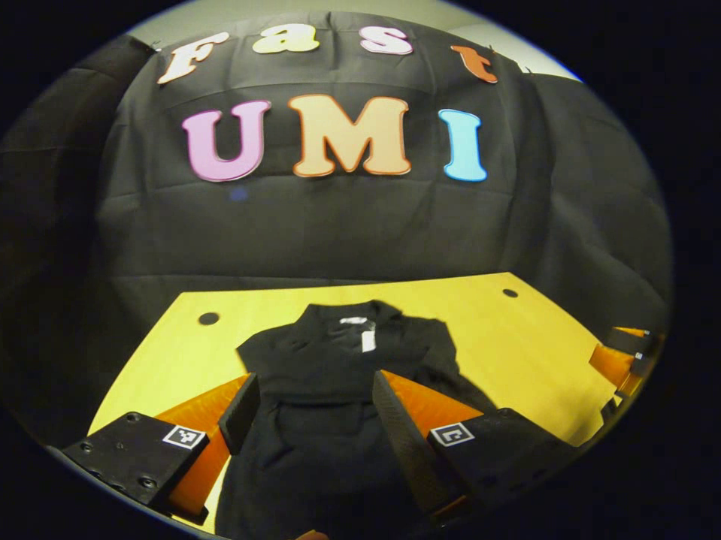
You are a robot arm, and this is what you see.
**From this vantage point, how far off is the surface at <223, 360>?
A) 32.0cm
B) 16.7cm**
A

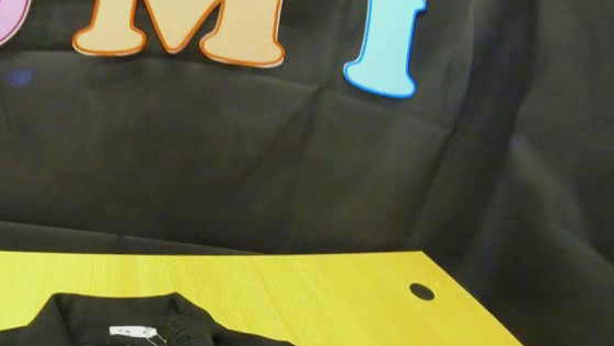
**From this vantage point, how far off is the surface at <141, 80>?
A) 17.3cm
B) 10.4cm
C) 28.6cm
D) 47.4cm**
D

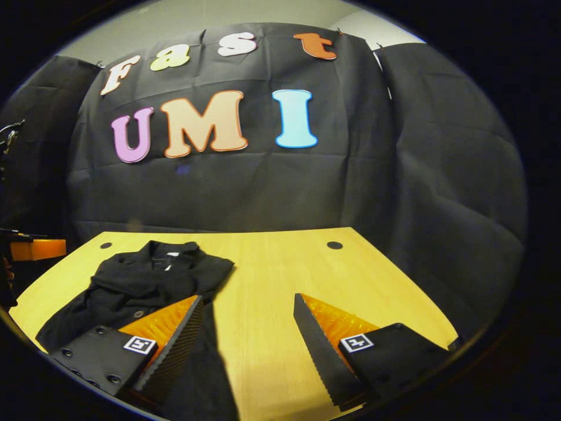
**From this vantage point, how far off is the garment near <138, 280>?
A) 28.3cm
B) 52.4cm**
A

